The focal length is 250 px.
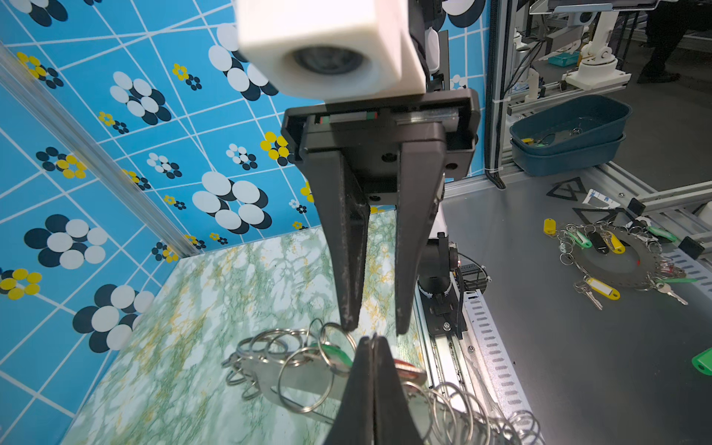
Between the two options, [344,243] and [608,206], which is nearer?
[344,243]

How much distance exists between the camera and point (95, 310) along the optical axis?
593 millimetres

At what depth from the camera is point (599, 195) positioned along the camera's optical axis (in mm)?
598

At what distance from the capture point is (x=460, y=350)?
43.0cm

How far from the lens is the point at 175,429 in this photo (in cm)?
44.4

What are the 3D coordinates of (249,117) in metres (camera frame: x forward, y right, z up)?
(0.624, -0.307, 0.210)

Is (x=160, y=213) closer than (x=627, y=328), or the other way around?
(x=627, y=328)

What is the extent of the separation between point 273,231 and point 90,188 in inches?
17.93

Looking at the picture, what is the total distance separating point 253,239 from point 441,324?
682 mm

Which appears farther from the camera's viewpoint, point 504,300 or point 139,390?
point 139,390

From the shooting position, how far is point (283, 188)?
755 millimetres

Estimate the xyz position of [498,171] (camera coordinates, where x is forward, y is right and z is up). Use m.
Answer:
(0.747, 0.382, 0.099)

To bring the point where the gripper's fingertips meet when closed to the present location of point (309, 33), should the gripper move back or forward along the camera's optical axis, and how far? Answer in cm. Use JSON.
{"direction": "back", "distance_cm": 4.5}

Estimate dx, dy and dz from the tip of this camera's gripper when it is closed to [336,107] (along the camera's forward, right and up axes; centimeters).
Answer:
(3.3, -1.7, 9.8)

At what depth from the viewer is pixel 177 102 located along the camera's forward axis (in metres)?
0.589

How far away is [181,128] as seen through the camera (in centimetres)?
62.6

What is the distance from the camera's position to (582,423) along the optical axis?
1.097 feet

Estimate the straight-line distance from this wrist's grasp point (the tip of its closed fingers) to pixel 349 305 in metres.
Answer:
0.021

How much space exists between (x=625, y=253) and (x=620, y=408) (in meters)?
0.276

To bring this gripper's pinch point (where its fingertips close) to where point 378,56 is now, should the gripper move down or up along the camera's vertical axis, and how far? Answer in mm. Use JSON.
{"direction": "up", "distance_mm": 83}

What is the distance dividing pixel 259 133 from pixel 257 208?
24.5 centimetres

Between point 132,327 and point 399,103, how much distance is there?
91.0 centimetres

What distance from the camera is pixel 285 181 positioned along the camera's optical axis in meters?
0.739

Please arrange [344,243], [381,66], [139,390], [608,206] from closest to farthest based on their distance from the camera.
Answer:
[381,66] → [344,243] → [139,390] → [608,206]

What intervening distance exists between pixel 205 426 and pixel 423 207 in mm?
579

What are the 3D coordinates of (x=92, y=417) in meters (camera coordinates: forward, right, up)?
(0.495, -0.553, -0.390)

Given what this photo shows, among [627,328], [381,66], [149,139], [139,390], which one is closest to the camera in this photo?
[381,66]
